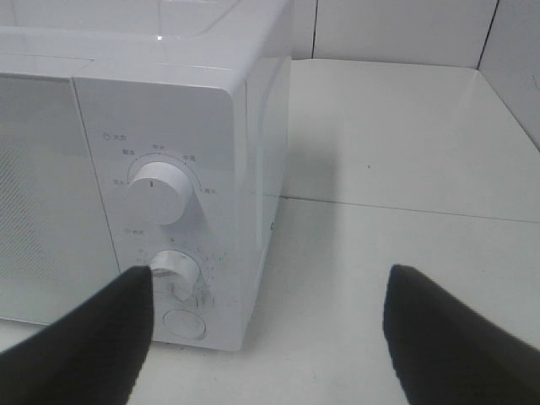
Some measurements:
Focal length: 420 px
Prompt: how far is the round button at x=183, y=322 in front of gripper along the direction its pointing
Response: about 185 millimetres

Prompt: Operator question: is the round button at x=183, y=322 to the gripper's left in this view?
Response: yep

